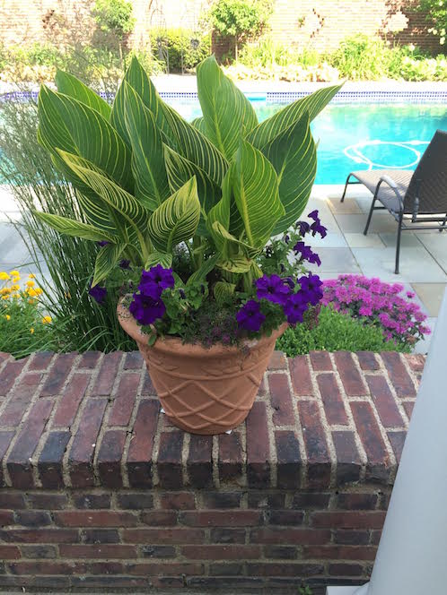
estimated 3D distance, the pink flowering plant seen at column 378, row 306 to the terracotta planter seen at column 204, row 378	1.4 meters
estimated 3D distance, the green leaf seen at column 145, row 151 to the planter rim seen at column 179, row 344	0.4 meters
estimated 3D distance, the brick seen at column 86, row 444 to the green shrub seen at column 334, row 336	1.0 meters
